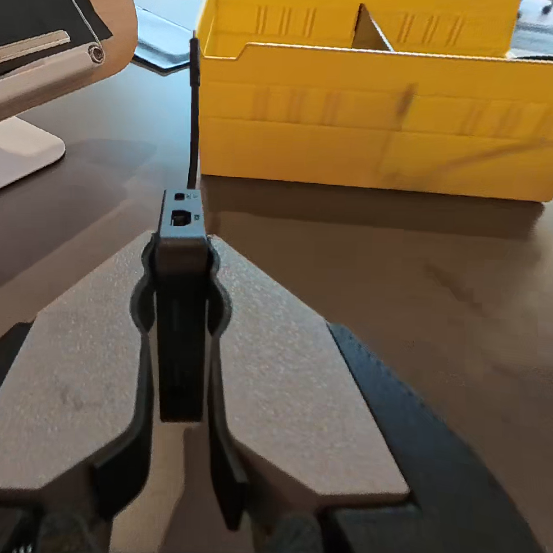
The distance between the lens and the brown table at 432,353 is 262mm.
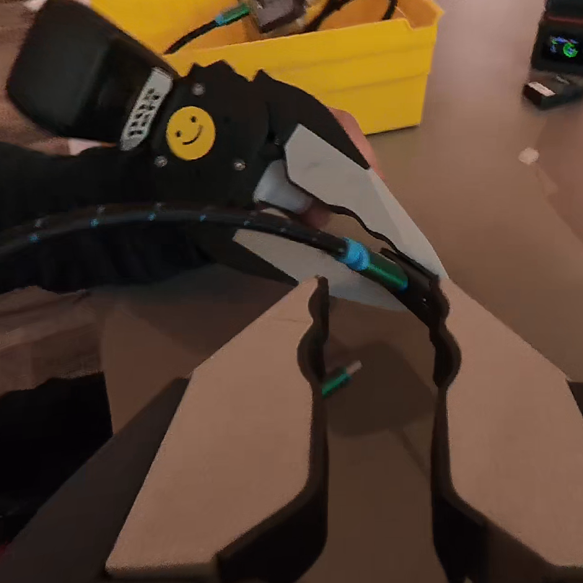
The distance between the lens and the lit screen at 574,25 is 505mm.
